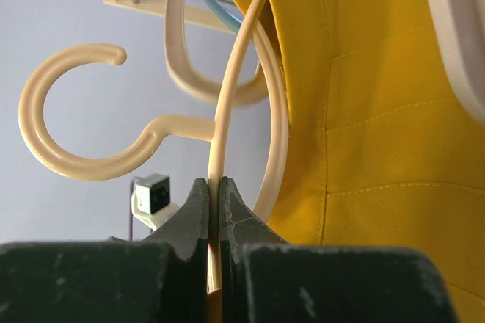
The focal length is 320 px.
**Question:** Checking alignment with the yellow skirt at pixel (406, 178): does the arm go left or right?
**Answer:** right

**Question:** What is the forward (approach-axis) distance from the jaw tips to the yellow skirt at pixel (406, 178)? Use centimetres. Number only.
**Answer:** 0.7

